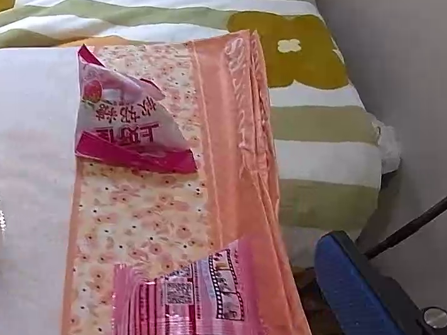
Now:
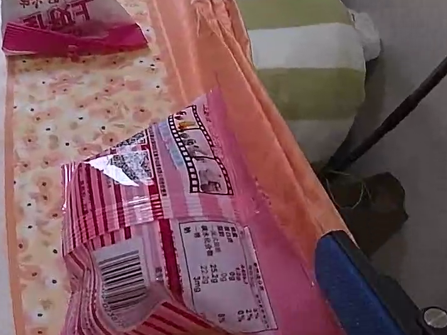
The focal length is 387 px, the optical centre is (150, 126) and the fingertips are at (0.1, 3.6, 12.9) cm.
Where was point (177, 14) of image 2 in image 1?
[225, 144]
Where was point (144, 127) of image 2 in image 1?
[186, 249]
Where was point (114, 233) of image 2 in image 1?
out of view
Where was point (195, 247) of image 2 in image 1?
out of view
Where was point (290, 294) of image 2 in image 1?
out of view
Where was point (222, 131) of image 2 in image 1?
[245, 272]
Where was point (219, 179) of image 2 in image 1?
[236, 309]
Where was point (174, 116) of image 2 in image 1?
[213, 257]
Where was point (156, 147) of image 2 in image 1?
[197, 281]
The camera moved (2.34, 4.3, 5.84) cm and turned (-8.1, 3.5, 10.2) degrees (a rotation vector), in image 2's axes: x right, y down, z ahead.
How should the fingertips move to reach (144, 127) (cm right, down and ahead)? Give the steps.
In image 1: (186, 249)
Lens distortion: too large to triangulate
Depth by eye ≈ 23.2 cm
Right of the camera = (x − centre x) × depth / focal length = (144 − 150) × 23.2 / 387 = -0.4 cm
Down from the camera = (y − centre y) × depth / focal length = (127 − 126) × 23.2 / 387 = 0.1 cm
Offset = (right, down, depth) − fingertips = (-0.4, 0.1, 23.2) − (0.1, 3.6, 12.9) = (-0.5, -3.5, 10.3) cm
Would the fingertips close on that exact spot? no
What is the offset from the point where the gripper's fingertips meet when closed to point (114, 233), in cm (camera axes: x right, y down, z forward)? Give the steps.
In image 1: out of view, so can't triangulate
Depth by eye ≈ 12.6 cm
Right of the camera = (x − centre x) × depth / focal length = (114 − 150) × 12.6 / 387 = -1.2 cm
Down from the camera = (y − centre y) × depth / focal length = (233 − 126) × 12.6 / 387 = 3.5 cm
Offset = (right, down, depth) − fingertips = (-1.2, 3.5, 12.6) − (0.1, 3.6, 12.9) = (-1.3, -0.1, -0.3) cm
Would the fingertips close on that exact spot? yes
